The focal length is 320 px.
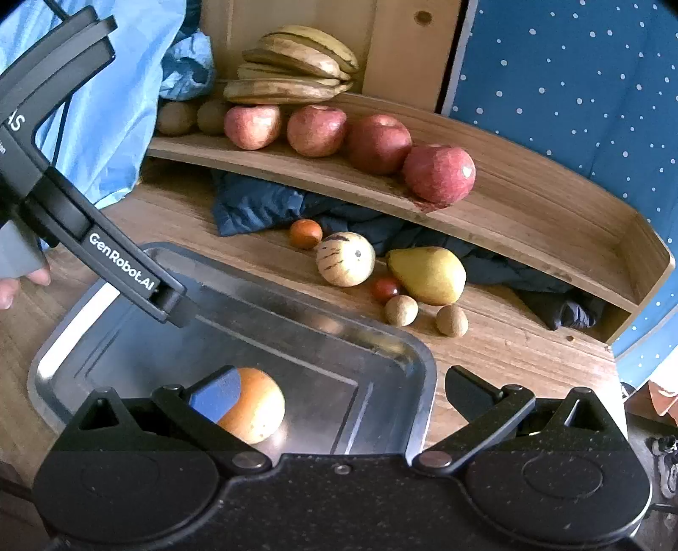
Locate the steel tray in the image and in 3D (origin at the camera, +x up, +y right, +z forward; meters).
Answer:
(424, 373), at (-0.060, 0.060, 0.224)

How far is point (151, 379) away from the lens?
20.0cm

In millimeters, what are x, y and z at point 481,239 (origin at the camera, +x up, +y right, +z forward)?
(49, 128, 272)

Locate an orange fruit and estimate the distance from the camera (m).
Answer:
(254, 407), 0.165 m

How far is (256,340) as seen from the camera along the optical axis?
239 millimetres

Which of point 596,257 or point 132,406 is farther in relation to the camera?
point 596,257

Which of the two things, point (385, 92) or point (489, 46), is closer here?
point (489, 46)

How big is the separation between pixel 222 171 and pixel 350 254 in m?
0.199

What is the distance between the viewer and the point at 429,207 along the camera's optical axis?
288 millimetres

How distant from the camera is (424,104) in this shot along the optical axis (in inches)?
12.11

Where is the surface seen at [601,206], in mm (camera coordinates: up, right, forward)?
(105, 319, 282)

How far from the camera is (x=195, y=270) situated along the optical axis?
0.882 ft

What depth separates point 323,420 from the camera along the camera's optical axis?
20.4cm

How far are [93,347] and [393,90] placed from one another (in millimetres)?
402

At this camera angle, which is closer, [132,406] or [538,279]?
[132,406]

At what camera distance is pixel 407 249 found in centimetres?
28.0

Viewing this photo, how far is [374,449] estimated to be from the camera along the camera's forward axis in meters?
0.193

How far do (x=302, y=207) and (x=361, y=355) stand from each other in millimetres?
166

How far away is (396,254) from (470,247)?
3.26 inches
